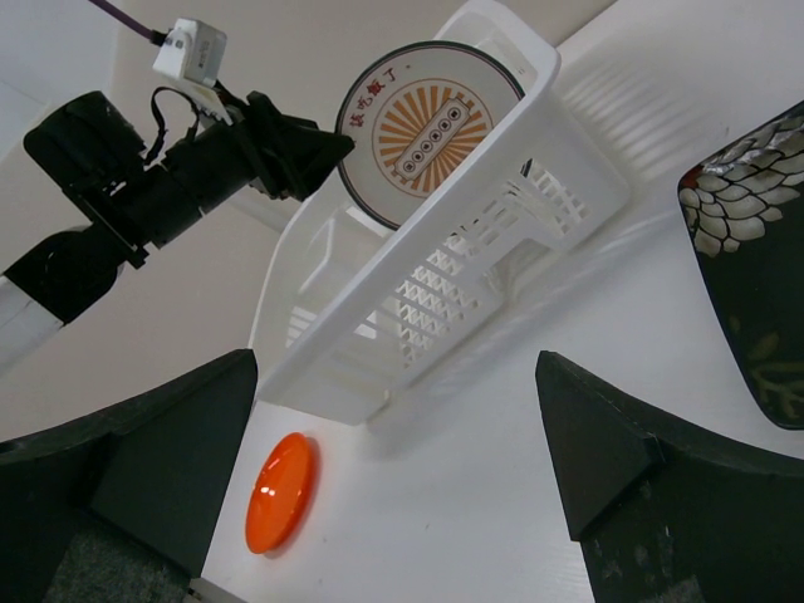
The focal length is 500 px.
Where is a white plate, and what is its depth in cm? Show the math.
Pixel: (417, 112)
Edges: (347, 186), (476, 49)
Size in pixels = √((476 - 347)² + (186 - 49)²) = 188 px
Actual size ≈ 17.8 cm
Depth = focal length · actual size / size in pixels = 500 · 17.8 / 188 = 47.3 cm
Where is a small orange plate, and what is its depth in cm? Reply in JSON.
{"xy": [283, 489], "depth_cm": 63.4}
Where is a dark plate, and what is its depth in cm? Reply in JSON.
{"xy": [741, 197], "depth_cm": 30.6}
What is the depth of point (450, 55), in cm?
44.5
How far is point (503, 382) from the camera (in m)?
0.419
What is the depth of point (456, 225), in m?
0.375
